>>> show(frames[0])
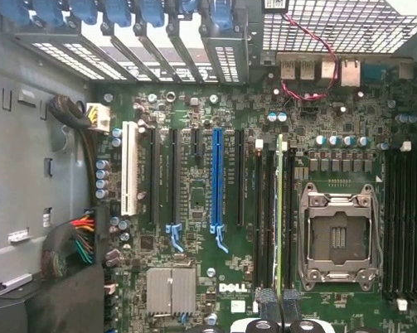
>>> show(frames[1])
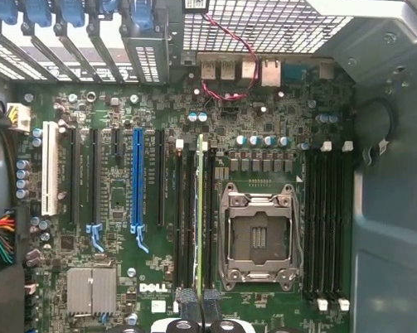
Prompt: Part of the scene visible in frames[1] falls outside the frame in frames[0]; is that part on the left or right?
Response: right

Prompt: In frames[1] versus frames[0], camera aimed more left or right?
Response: right

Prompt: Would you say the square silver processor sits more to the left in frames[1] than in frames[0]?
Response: yes

